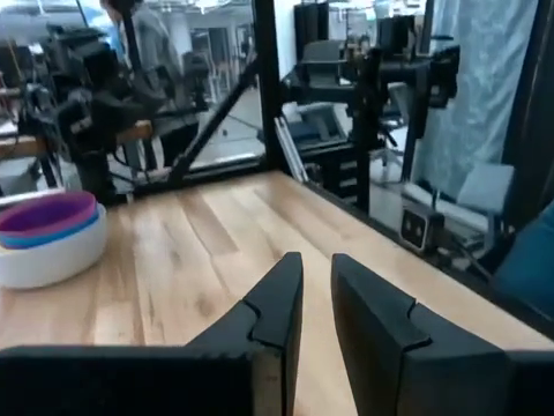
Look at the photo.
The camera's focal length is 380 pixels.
Need depth of the bowls at (38, 236) from the camera. Use centimeters.
Answer:
44 centimetres.
Need depth of the point at (270, 130) from the camera. Use centimeters.
Answer:
79 centimetres.
Need depth of the point at (396, 49) from the camera. Use centimeters.
Answer:
80 centimetres.
Need depth of the point at (197, 302) from the camera. Use centimeters.
Answer:
40 centimetres.
Need depth of the point at (186, 341) from the camera. Use centimeters.
Answer:
34 centimetres.
Need depth of the point at (498, 82) from the camera. Use centimeters.
Answer:
206 centimetres.
Work out how far the point at (136, 260) is from the camera's viewpoint. Use centimeters.
Answer:
It's about 50 centimetres away.
Need depth of the point at (404, 26) from the camera. Use centimeters.
Answer:
About 78 centimetres from the camera.
